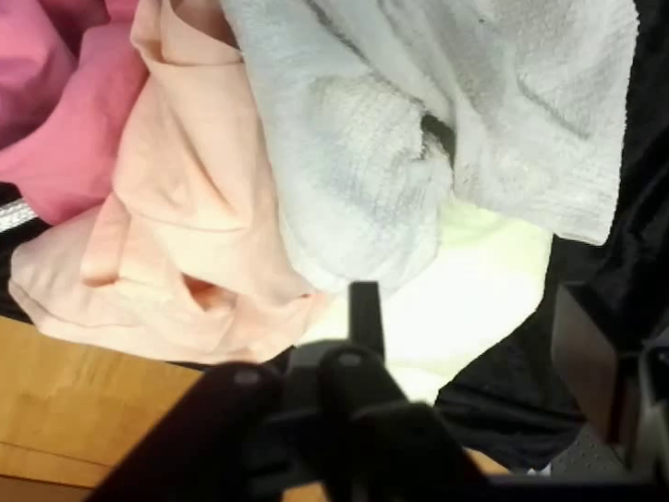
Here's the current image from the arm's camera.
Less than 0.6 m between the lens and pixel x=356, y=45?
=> Yes.
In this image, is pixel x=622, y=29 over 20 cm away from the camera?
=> Yes.
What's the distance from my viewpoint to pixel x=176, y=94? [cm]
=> 26.3 cm.
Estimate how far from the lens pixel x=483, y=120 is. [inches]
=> 11.9 in.
